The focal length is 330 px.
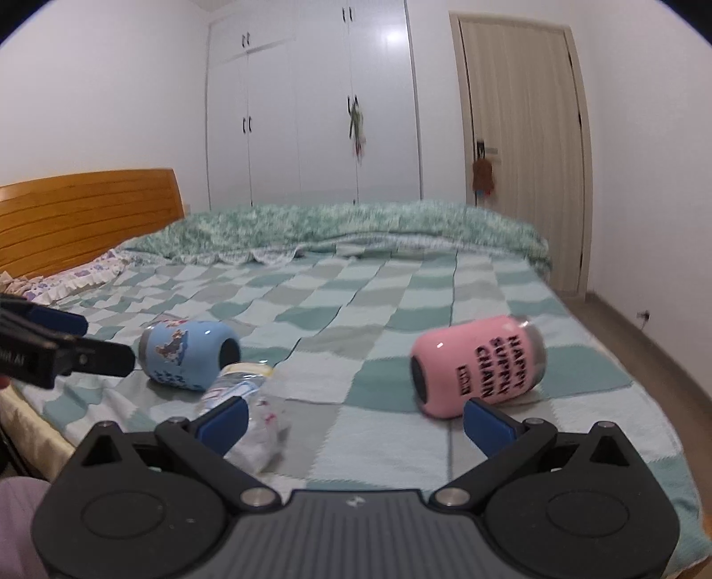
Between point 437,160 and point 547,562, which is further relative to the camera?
point 437,160

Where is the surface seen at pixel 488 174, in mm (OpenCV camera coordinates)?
(836, -950, 1873)

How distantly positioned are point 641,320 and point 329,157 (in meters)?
2.225

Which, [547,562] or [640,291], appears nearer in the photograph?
[547,562]

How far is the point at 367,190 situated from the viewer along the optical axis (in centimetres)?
214.0

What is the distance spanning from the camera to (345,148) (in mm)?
2064

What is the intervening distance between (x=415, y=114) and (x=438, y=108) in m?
0.161

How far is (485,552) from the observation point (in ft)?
0.131

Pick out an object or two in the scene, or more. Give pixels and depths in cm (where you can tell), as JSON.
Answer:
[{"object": "clear plastic bottle", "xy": [260, 430]}, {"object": "door", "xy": [525, 147], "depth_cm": 176.1}, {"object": "wooden headboard", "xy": [89, 214], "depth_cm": 131.3}, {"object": "pink cup", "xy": [476, 363], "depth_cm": 25.7}, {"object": "rolled green quilt", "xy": [356, 227], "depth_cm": 106.6}, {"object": "blue cup", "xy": [189, 354], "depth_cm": 31.6}]

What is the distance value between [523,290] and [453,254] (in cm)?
37.9

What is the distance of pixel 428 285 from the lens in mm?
692

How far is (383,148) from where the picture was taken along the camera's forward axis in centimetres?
200.7

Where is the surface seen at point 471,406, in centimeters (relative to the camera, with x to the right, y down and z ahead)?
(4.6, 3.5, 12.7)

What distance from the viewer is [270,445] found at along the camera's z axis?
243 millimetres

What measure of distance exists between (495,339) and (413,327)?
226mm

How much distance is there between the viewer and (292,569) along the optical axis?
3.8cm

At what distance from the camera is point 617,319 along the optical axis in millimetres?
1567

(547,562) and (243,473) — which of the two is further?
(243,473)
